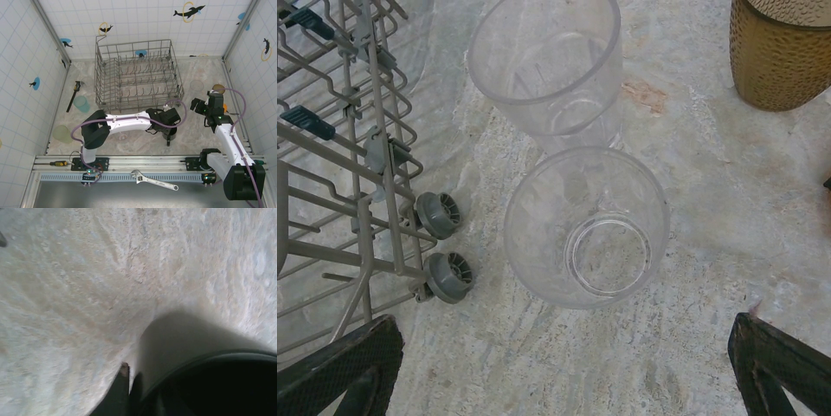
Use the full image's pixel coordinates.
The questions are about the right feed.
- L/R of the ribbed amber tumbler at (783, 52) w.r.t. gripper: right
- the ribbed amber tumbler at (783, 52) approach-axis distance ahead of gripper: 11 centimeters
- EE vertical move in image to aim at the ribbed amber tumbler at (783, 52): up
